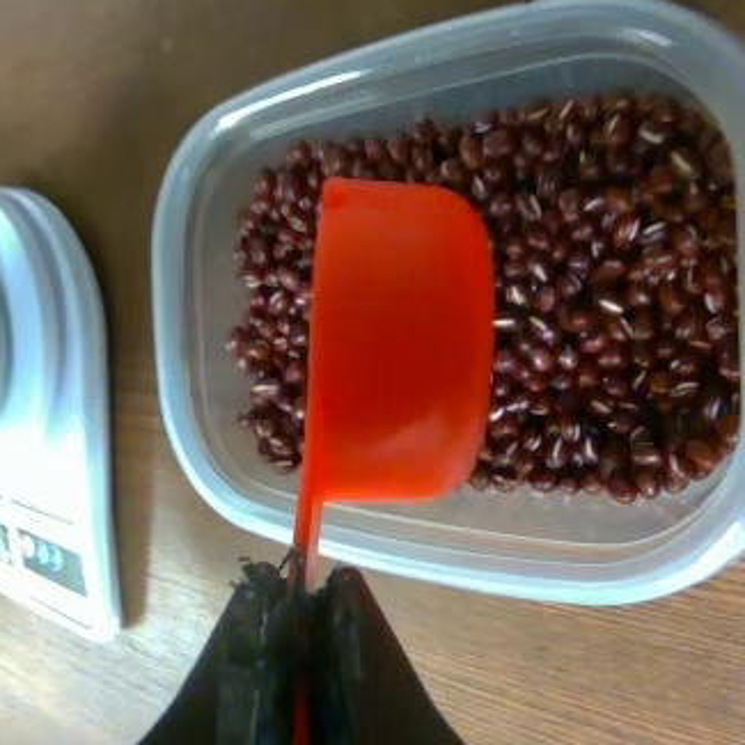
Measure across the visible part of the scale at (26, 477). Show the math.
Physical span ≈ 22.1 cm
Edges: (8, 190), (37, 613)
Span in the image = √((37 − 8)² + (613 − 190)²) = 424 px
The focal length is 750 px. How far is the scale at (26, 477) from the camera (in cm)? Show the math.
Depth = focal length × physical span ÷ span in the image = 750 × 22.1 ÷ 424 = 39.1 cm
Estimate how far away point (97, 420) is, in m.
0.349
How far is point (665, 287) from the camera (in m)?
0.164
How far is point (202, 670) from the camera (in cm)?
6.6
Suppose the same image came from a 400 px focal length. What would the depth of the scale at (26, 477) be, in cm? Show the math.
Depth = focal length × physical span ÷ span in the image = 400 × 22.1 ÷ 424 = 20.8 cm
